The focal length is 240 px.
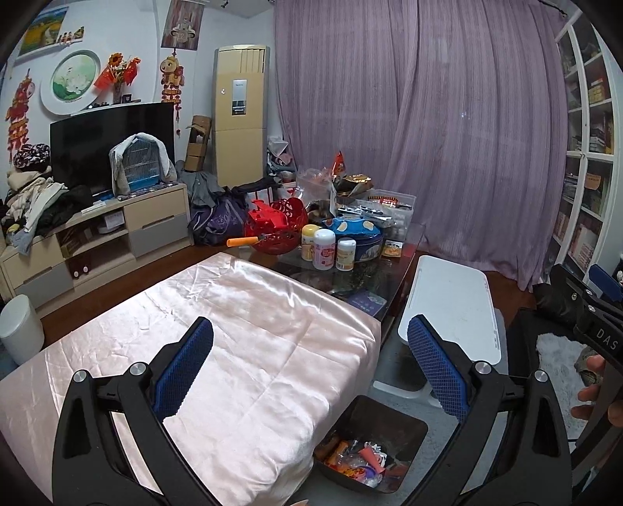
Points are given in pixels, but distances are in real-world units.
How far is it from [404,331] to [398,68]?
1.808 m

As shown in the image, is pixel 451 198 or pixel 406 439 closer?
pixel 406 439

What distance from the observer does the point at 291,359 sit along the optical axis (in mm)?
393

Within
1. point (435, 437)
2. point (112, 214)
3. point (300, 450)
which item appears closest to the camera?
point (300, 450)

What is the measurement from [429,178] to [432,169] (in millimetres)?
70

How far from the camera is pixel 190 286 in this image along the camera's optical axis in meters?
0.568

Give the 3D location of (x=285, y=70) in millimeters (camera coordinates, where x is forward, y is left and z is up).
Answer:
(1811, 258, 1727)

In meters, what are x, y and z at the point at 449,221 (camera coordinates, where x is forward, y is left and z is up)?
(1.550, -1.008, 0.214)

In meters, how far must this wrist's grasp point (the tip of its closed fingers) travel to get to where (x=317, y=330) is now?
0.351

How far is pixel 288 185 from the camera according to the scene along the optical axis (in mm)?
2103

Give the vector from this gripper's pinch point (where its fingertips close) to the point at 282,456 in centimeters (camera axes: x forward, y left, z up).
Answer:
(9.9, 3.9, -23.8)

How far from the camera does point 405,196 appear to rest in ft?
3.541

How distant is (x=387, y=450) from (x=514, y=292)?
4.783 ft

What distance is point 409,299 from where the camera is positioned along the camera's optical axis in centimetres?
76.3

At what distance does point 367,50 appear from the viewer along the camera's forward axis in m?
1.382

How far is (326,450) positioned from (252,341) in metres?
0.414

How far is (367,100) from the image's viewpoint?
1587mm

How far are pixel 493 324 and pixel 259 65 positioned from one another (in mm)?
2354

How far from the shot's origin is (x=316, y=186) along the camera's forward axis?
86.6 centimetres

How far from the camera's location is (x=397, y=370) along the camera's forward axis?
77.6 cm

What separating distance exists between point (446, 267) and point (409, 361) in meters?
0.439

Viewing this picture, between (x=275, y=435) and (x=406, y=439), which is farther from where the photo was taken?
(x=406, y=439)

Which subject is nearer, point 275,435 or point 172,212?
point 275,435

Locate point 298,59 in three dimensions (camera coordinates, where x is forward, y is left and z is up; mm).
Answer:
(1706, 131, 1781)

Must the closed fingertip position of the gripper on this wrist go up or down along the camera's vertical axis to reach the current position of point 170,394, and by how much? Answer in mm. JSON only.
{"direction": "down", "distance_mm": 18}

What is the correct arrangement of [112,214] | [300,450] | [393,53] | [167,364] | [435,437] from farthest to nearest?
[393,53] → [112,214] → [435,437] → [300,450] → [167,364]

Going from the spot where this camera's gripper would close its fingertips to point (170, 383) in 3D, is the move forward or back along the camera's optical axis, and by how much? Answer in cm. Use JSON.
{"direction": "back", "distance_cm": 6.3}
